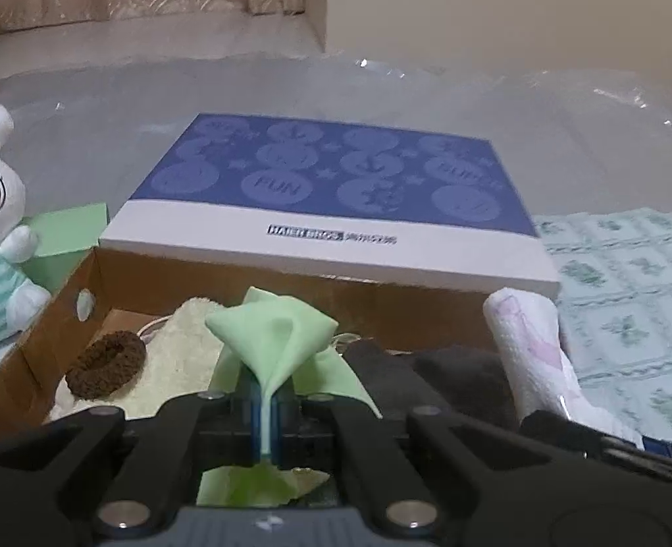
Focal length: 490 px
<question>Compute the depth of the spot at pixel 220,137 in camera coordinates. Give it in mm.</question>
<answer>498 millimetres.</answer>
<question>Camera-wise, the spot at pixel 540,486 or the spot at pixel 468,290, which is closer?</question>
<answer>The spot at pixel 540,486.</answer>
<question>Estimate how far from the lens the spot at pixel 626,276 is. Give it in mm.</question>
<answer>448 millimetres.</answer>
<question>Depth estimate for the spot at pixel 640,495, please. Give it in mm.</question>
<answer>60 millimetres.</answer>
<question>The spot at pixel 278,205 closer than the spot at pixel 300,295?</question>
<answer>No.</answer>
